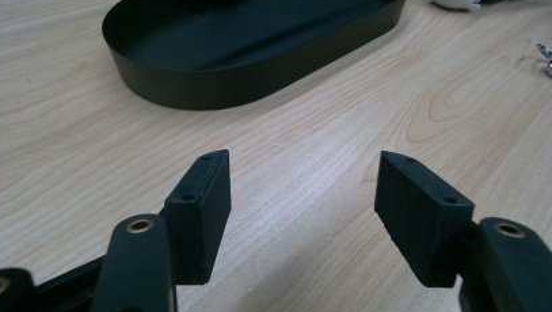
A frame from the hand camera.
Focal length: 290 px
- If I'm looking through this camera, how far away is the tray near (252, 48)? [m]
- About 0.250 metres.
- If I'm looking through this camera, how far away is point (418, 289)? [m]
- About 0.127 metres.
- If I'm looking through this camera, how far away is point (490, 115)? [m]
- About 0.203 metres.
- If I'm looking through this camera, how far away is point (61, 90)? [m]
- About 0.212 metres.
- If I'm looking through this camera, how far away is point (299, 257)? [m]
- About 0.135 metres.
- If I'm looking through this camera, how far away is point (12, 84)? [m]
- About 0.214 metres.
